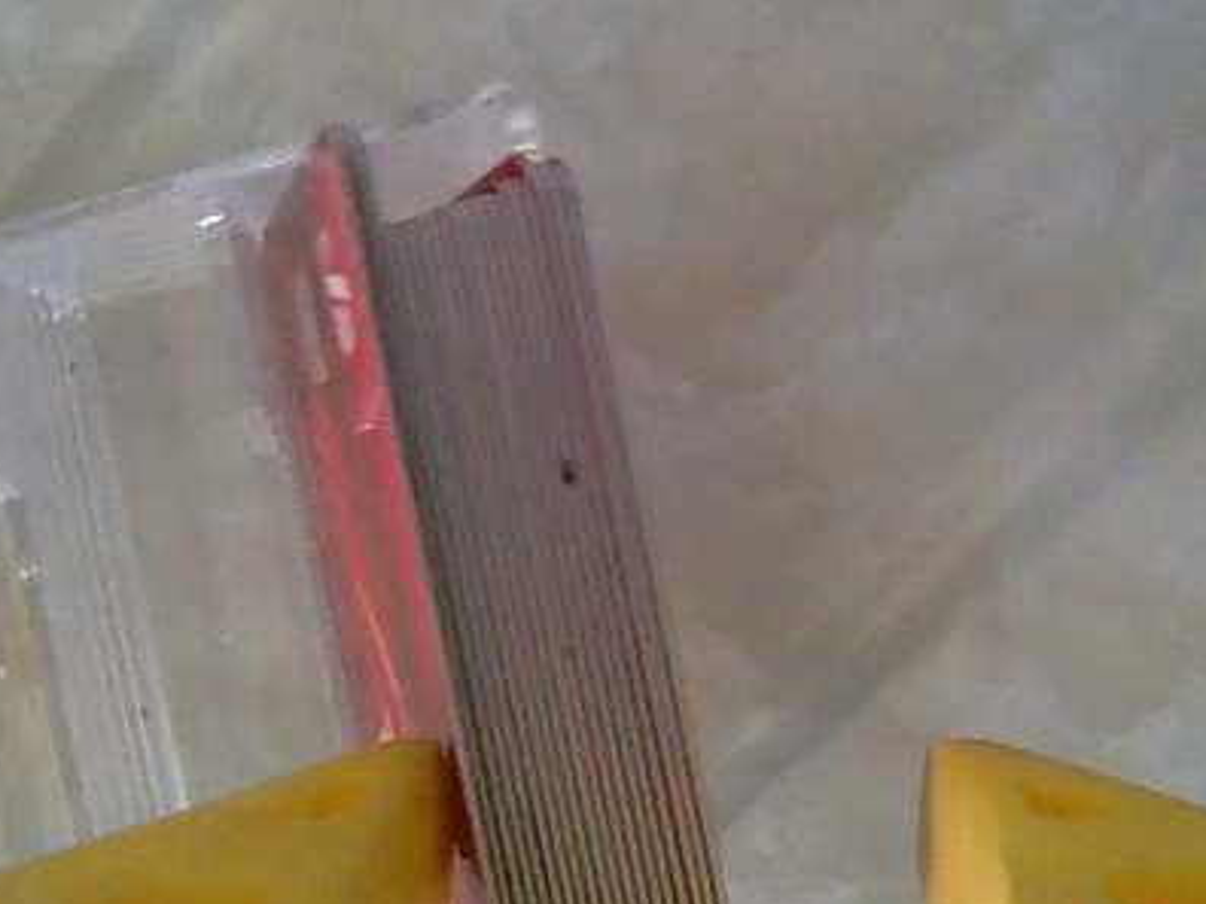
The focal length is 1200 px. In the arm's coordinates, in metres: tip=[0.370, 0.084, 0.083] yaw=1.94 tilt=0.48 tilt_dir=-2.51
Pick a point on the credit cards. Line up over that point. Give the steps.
Credit cards: pixel (564, 613)
Spot straight below the gripper: (690, 803)
Gap right in the picture: about -0.009 m
Gap up in the picture: about 0.016 m
Picture right, in the arm's axes = (cos(yaw), sin(yaw)) = (cos(1.94), sin(1.94)) = (-0.361, 0.933)
Picture up, in the arm's axes = (-sin(yaw), cos(yaw)) = (-0.933, -0.361)
Move = gap right * picture right + gap up * picture up = -0.009 * (-0.361, 0.933) + 0.016 * (-0.933, -0.361) = (-0.012, -0.014) m
New position = tip + move = (0.370, 0.084) + (-0.012, -0.014) = (0.358, 0.070) m
Length of the move = sqrt((-0.012)^2 + (-0.014)^2) = 0.018 m
Already lined up (within 0.02 m)? 0.018 < 0.02, so yes
